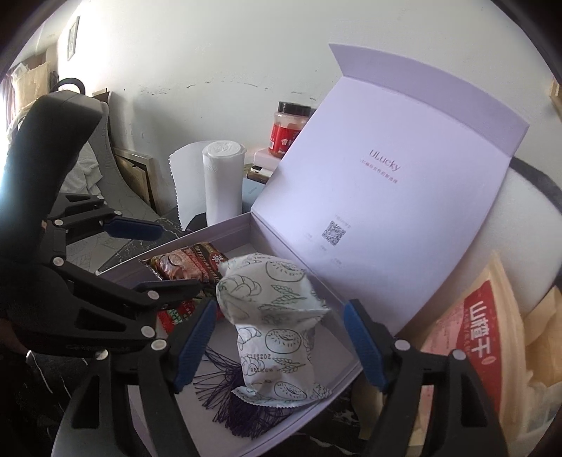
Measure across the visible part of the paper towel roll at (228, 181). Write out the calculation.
Actual size ≈ 4.9 cm
Opposite edges: (204, 183), (242, 181)
Size in pixels = √((242 - 204)² + (183 - 181)²) = 38 px
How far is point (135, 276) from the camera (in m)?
0.21
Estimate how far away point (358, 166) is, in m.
0.20
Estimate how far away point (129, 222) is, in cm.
14.9
